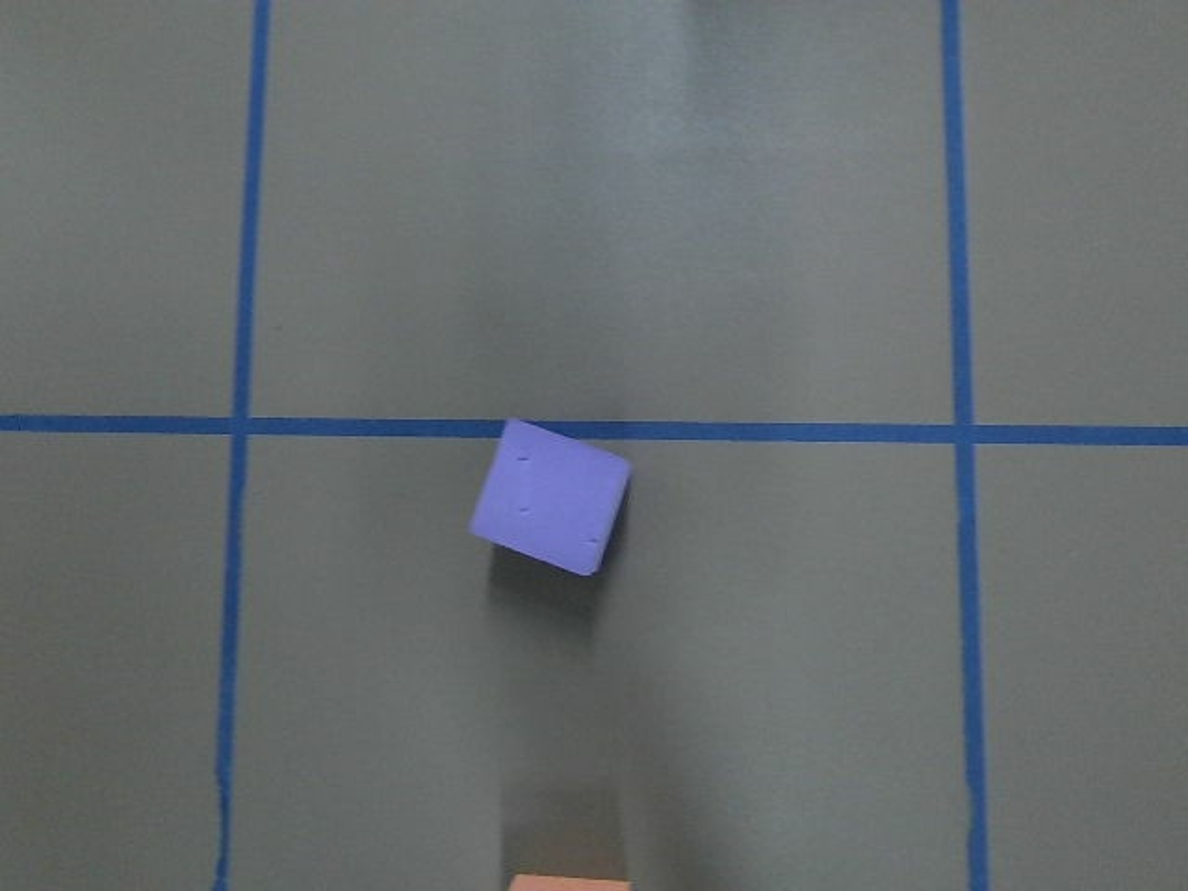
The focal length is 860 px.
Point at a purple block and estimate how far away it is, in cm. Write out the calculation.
Position in the image: (550, 500)
Edge pixels: (489, 476), (613, 520)
Apparent size = sqrt((613 - 489)**2 + (520 - 476)**2) = 132 px
Actual size ~ 6.4 cm
Distance = focal length * actual size / apparent size = 860 * 6.4 / 132 = 41.7 cm
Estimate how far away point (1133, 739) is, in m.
0.44
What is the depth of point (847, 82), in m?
0.48
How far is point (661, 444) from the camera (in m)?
0.47
